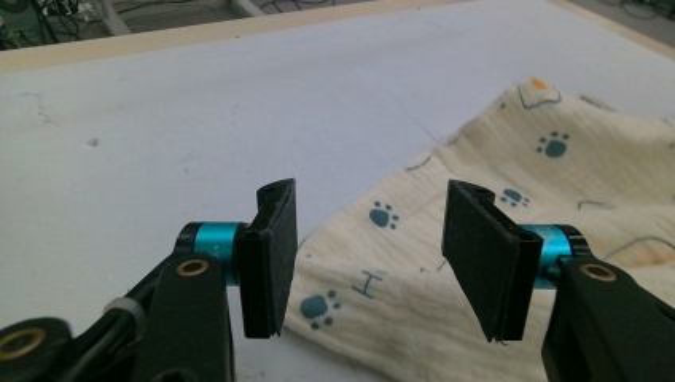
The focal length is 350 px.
From this vantage point, how far off is the cream paw-print cloth located at (422, 233)? -> 17.8 cm
The point at (460, 19) and the point at (481, 293): which is further from the camera? -> the point at (460, 19)
Depth to the point at (85, 43), please. -> 26.8 cm
the depth at the point at (150, 247)? -> 15.7 cm
So how far away from us is the point at (362, 287) in this picture? -> 14.7 cm
